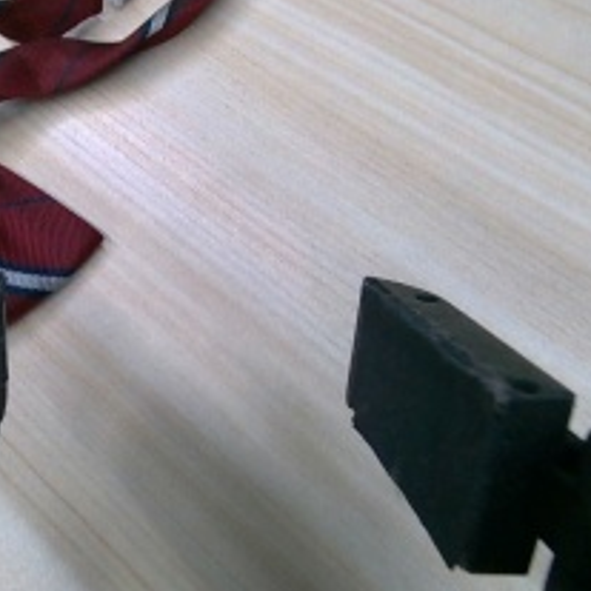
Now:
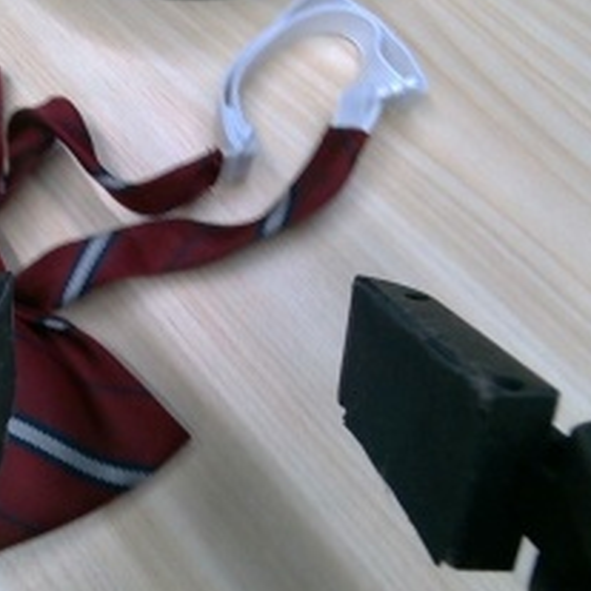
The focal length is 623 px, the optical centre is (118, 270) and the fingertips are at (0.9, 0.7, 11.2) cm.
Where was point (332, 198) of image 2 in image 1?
[217, 0]
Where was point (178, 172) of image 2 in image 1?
out of view
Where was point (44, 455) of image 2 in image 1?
out of view
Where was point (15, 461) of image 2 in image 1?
out of view
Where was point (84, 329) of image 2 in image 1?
out of view
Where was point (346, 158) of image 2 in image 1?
out of view
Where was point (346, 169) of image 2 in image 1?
out of view
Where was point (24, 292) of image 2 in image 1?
out of view
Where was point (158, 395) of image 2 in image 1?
[67, 208]
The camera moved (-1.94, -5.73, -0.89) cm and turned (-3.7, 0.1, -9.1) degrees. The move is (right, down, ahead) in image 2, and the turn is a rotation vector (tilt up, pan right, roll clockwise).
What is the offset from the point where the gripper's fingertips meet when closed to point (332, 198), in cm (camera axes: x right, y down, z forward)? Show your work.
Match in image 1: (217, 0)
Lens distortion: small
Without the rotation = (217, 0) rotated by (3.7, -0.1, 9.1) degrees = (265, -29)
Disparity in y = -29 − 198 = -227 px
Pixels from centre = -29 − 270 = -299 px
Depth = (focal length × move down − pixels from centre × move ahead) / disparity = (623 × (-5.73) − (-299) × (-0.89)) / (-227) = (-3569.79 − 266.11) / (-227) = -3835.9 / (-227) = 16.9 cm
Right of the camera = (x − centre x) × depth / focal length = (332 − 118) × 16.9 / 623 = 5.8 cm
Down from the camera = (y − centre y) × depth / focal length = (198 − 270) × 16.9 / 623 = -2.0 cm
Offset = (right, down, depth) − fingertips = (5.8, -2.0, 16.9) − (0.9, 0.7, 11.2) = (4.9, -2.7, 5.7) cm
If I closed now, would that point be between the fingertips? no
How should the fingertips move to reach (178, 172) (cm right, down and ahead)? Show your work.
Match in image 1: out of view, so can't triangulate
Estimated depth ≈ 16.0 cm
Right of the camera = (x − centre x) × depth / focal length = (178 − 118) × 16.0 / 623 = 1.5 cm
Down from the camera = (y − centre y) × depth / focal length = (172 − 270) × 16.0 / 623 = -2.5 cm
Offset = (right, down, depth) − fingertips = (1.5, -2.5, 16.0) − (0.9, 0.7, 11.2) = (0.6, -3.2, 4.8) cm
If I closed now, would that point be between the fingertips? no
